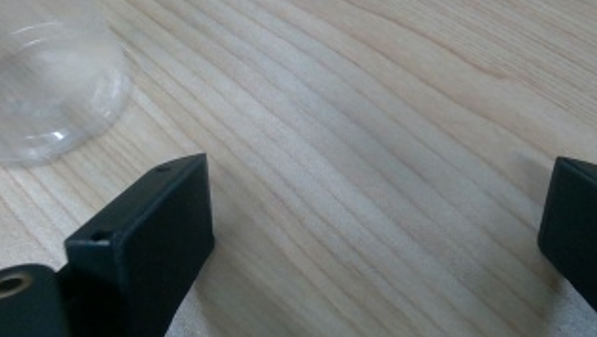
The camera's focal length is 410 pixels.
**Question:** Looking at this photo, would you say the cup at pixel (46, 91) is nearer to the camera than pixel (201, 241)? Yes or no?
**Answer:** No

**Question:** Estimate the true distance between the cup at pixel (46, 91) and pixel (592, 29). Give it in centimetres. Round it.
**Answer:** About 17 centimetres

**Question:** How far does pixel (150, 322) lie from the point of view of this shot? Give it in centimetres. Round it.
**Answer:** About 7 centimetres

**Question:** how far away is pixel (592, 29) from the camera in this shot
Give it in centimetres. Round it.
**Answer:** About 12 centimetres

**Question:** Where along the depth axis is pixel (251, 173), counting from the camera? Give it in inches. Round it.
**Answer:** About 4 inches

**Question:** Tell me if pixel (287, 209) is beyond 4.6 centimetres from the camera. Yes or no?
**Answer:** Yes

